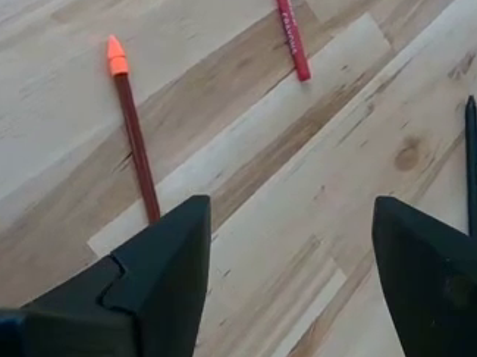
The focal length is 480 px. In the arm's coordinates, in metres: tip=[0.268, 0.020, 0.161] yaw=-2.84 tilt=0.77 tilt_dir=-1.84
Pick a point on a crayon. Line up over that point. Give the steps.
Crayon: pixel (289, 21)
Going straight down, the gripper lands at: (126, 252)
Error right in the image ≈ 0.103 m
Error up in the image ≈ 0.166 m
Image right, in the arm's axes = (cos(yaw), sin(yaw)) = (cos(-2.84), sin(-2.84)) = (-0.955, -0.297)
Image up, in the arm's axes = (-sin(yaw), cos(yaw)) = (0.297, -0.955)
Move = error right · image right + error up · image up = 0.103 · (-0.955, -0.297) + 0.166 · (0.297, -0.955) = (-0.049, -0.189) m
New position = tip + move = (0.268, 0.020) + (-0.049, -0.189) = (0.219, -0.169) m
Length of the move = √((-0.049)² + (-0.189)²) = 0.195 m
Already lined up (within 0.02 m)? 0.195 ≥ 0.02, so no
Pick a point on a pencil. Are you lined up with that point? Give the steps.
Pencil: pixel (132, 127)
Going straight down, the gripper lands at: (126, 252)
Error right in the image ≈ -0.003 m
Error up in the image ≈ 0.071 m
Image right, in the arm's axes = (cos(yaw), sin(yaw)) = (cos(-2.84), sin(-2.84)) = (-0.955, -0.297)
Image up, in the arm's axes = (-sin(yaw), cos(yaw)) = (0.297, -0.955)
Move = error right · image right + error up · image up = -0.003 · (-0.955, -0.297) + 0.071 · (0.297, -0.955) = (0.024, -0.067) m
New position = tip + move = (0.268, 0.020) + (0.024, -0.067) = (0.292, -0.047) m
Length of the move = √(0.024² + (-0.067)²) = 0.071 m
Lined up (within 0.02 m)? 0.071 ≥ 0.02, so no
